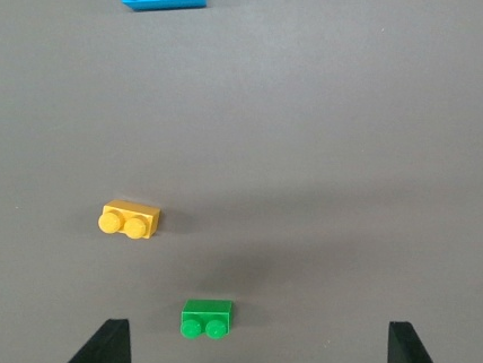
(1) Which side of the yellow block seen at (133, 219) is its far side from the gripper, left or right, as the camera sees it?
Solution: left
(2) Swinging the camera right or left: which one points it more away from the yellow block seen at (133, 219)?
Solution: right
